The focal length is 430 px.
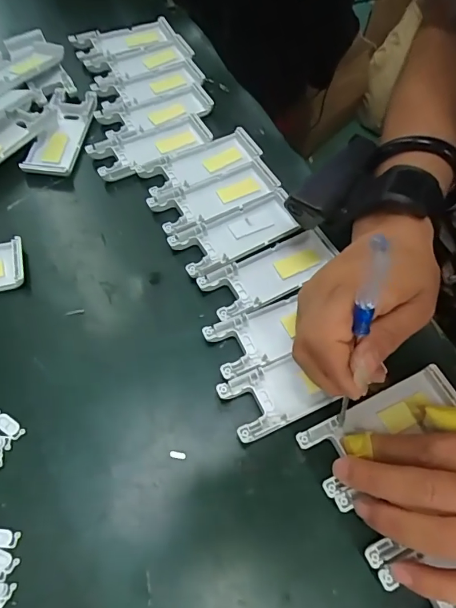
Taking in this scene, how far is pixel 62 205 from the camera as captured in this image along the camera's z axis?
0.353 m

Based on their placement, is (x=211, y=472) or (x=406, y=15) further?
(x=406, y=15)

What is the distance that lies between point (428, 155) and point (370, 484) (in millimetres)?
212

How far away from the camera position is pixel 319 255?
0.327 meters

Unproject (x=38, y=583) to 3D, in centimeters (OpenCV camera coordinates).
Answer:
(-9.9, 14.5, 22.2)

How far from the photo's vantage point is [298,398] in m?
0.277

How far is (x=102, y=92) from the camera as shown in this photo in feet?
1.345

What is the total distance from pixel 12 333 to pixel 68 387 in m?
0.060

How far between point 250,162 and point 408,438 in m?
0.251

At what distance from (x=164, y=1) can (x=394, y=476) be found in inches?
21.88

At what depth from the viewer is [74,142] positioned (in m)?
0.378

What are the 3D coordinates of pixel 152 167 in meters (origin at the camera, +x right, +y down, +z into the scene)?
(-0.064, -0.116, 0.362)

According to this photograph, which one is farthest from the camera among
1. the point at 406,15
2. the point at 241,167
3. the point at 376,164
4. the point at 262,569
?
the point at 406,15

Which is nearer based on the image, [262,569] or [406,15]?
[262,569]

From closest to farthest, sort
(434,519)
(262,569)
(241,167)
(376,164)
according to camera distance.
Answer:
(434,519) < (262,569) < (376,164) < (241,167)

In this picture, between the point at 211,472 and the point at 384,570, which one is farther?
the point at 211,472

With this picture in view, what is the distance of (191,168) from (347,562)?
12.16 inches

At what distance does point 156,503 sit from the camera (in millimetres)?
247

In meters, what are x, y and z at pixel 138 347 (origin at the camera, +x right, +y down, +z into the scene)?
(-0.061, 0.030, 0.293)

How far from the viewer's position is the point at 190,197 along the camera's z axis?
354 mm

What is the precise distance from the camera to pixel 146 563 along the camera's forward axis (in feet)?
0.760

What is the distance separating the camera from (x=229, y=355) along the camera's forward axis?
0.292m

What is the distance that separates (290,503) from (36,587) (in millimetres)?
142
